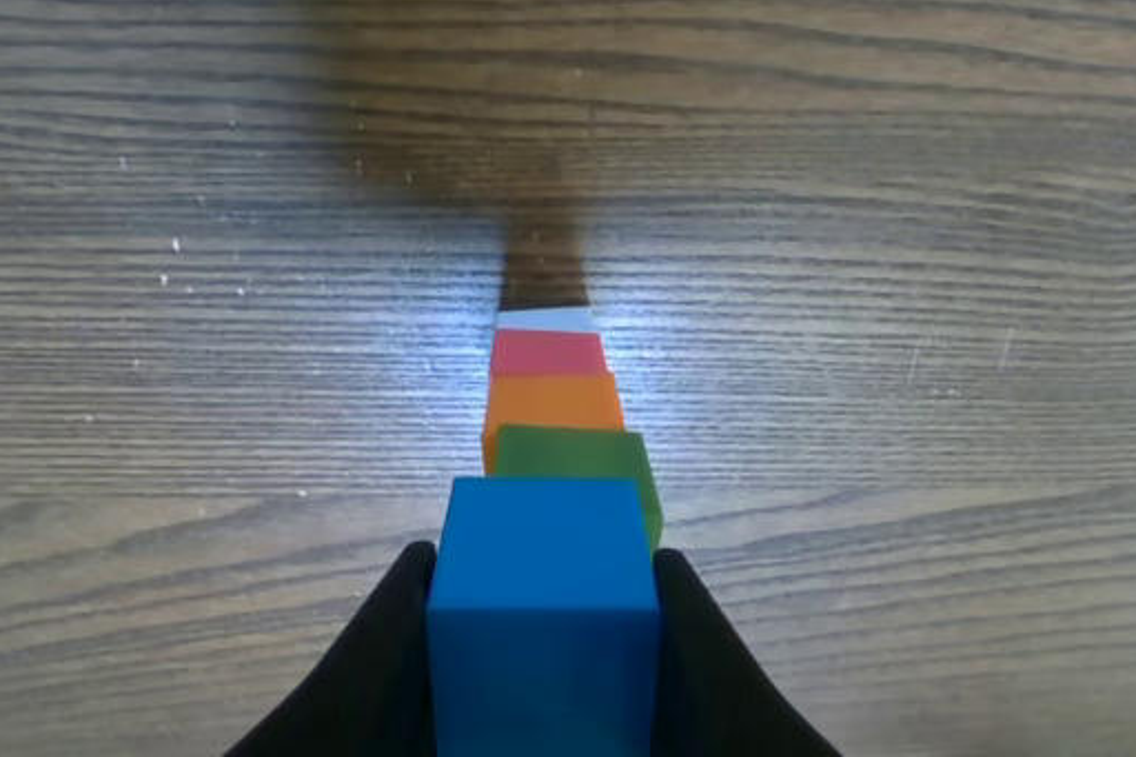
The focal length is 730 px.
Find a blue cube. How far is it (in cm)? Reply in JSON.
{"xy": [540, 611], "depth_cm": 7.8}
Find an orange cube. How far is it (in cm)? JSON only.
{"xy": [575, 402], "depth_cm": 14.0}
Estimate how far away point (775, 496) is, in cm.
22.8
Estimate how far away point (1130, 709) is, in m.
0.267
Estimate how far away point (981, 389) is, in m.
0.214
